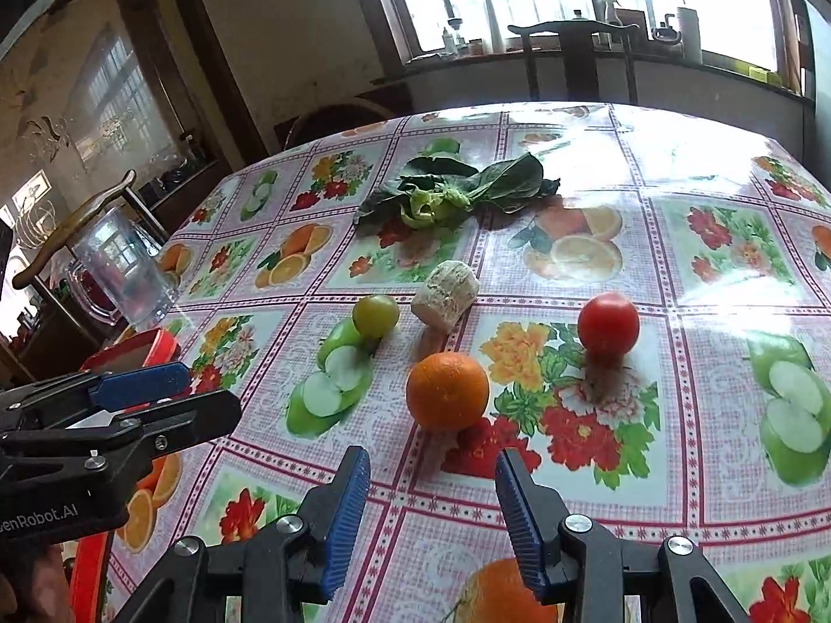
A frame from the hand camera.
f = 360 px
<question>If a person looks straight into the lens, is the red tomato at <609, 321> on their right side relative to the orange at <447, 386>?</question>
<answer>no</answer>
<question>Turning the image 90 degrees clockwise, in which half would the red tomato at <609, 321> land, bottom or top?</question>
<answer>bottom</answer>
